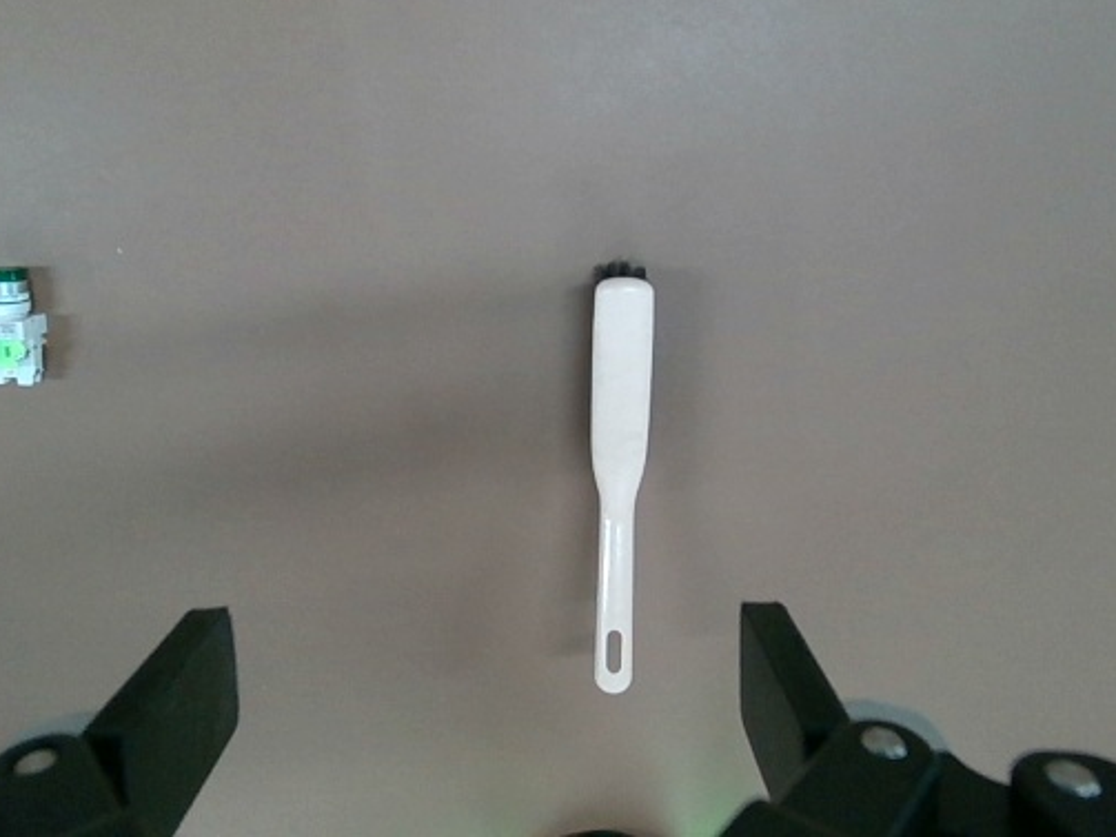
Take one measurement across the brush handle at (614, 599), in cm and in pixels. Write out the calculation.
Actual span: about 13.2 cm
Endpoints: (612, 691), (617, 514)
Span in pixels = sqrt((617 - 612)^2 + (691 - 514)^2) = 177 px
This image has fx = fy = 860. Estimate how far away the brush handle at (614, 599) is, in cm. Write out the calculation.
Depth = focal length * actual span / span in pixels = 860 * 13.2 / 177 = 64.1 cm
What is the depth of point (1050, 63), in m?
0.565
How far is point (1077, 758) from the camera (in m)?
0.113
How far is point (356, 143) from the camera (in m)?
0.585
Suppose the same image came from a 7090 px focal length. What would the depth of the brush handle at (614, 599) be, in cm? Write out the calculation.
Depth = focal length * actual span / span in pixels = 7090 * 13.2 / 177 = 528.7 cm
